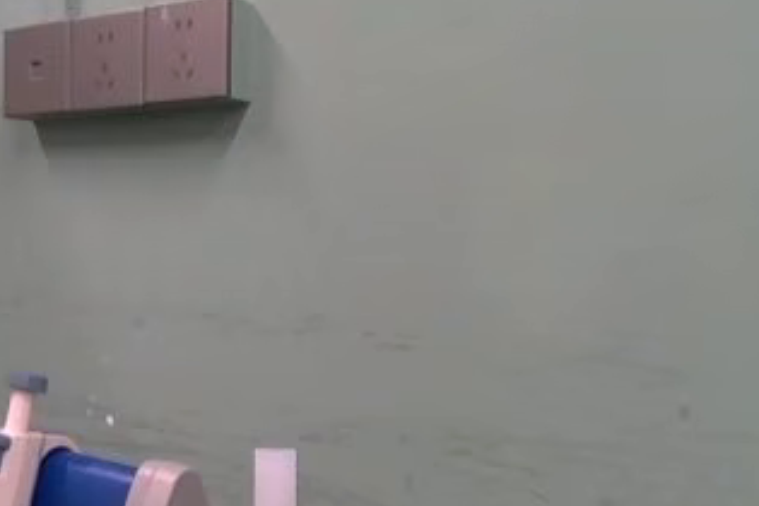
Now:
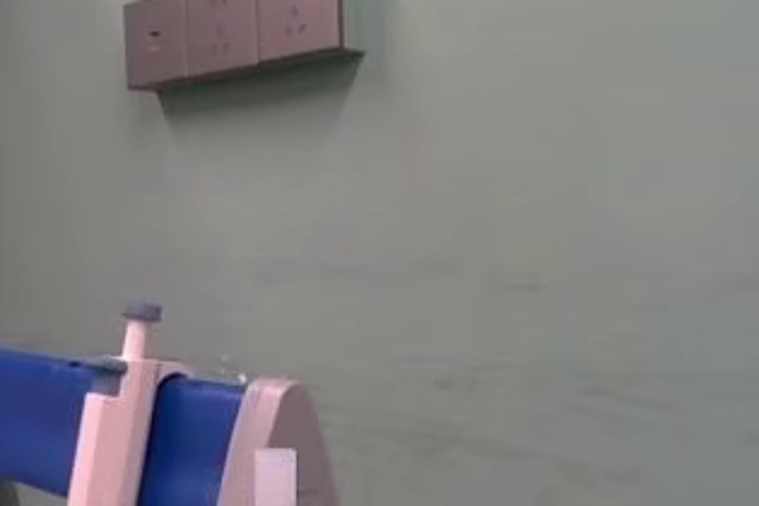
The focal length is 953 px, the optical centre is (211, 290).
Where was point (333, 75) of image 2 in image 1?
[217, 123]
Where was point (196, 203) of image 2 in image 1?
[70, 239]
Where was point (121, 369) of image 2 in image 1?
[4, 445]
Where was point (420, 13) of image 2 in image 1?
[307, 69]
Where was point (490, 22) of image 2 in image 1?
[374, 86]
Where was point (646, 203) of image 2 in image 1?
[515, 274]
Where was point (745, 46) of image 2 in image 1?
[611, 133]
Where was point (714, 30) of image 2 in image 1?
[584, 114]
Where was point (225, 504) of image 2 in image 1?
out of view
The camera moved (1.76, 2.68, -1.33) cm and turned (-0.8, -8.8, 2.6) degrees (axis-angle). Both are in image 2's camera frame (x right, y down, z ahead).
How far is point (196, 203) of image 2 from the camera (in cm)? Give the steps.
Match in image 1: (70, 239)
Lens distortion: small
Without the rotation = (70, 239) rotated by (0.8, 8.8, -2.6) degrees = (215, 229)
Shift in y = 229 - 203 = 26 px
Pixels from centre = 229 - 290 = -61 px
Depth = (focal length * move down - pixels from centre * move ahead) / shift = (953 * 2.68 - (-61) * (-1.33)) / 26 = (2554.04 - 81.13) / 26 = 2472.91 / 26 = 95.1 cm
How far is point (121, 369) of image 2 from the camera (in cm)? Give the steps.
Match in image 1: (4, 445)
Lens distortion: small
Without the rotation = (4, 445) rotated by (0.8, 8.8, -2.6) degrees = (160, 434)
Shift in y = 434 - 369 = 65 px
Pixels from centre = 434 - 290 = 144 px
Depth = (focal length * move down - pixels from centre * move ahead) / shift = (953 * 2.68 - 144 * (-1.33)) / 65 = (2554.04 - (-191.52)) / 65 = 2745.56 / 65 = 42.2 cm
